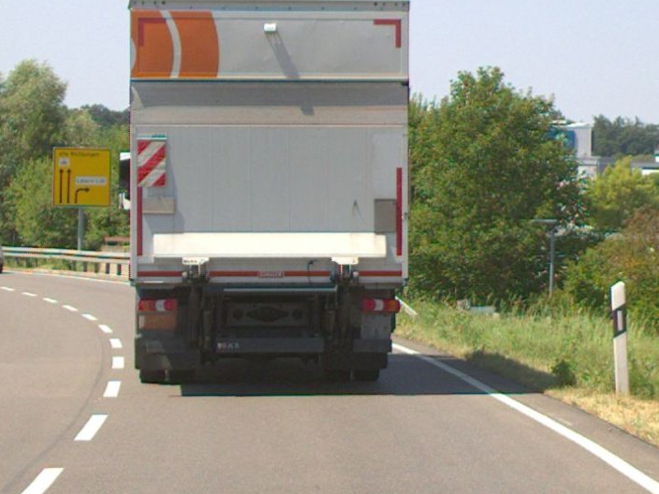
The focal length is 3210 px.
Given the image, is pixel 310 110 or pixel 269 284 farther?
pixel 269 284

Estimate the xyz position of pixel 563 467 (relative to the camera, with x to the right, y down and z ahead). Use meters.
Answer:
(1.42, 1.33, 19.45)

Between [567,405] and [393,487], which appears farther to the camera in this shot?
[567,405]

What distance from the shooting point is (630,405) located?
25.7 metres

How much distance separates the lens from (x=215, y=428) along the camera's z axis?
76.4 ft

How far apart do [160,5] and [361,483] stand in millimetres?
10357

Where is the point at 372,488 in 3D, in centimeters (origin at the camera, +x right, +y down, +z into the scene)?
(24, 134, 1796)

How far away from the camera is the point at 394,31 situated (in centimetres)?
2854

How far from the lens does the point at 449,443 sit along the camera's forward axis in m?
21.2

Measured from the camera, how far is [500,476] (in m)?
18.7

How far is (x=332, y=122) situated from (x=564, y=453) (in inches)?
329

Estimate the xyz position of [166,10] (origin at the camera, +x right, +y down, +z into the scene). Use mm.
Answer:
(-1430, -2055, 28088)

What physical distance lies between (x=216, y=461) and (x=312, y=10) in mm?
9198

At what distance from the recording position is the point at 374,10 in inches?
1123

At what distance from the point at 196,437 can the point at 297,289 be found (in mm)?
10120

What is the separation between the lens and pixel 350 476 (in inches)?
736

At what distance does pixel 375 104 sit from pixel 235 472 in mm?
9707

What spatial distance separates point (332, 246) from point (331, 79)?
4.85 ft

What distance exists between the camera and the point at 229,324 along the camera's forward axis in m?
29.1

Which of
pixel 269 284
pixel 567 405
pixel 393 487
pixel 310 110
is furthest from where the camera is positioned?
pixel 269 284

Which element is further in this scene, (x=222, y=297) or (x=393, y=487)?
(x=222, y=297)

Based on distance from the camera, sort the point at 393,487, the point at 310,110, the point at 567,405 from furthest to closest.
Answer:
the point at 310,110 > the point at 567,405 > the point at 393,487

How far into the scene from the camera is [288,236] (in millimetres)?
28454
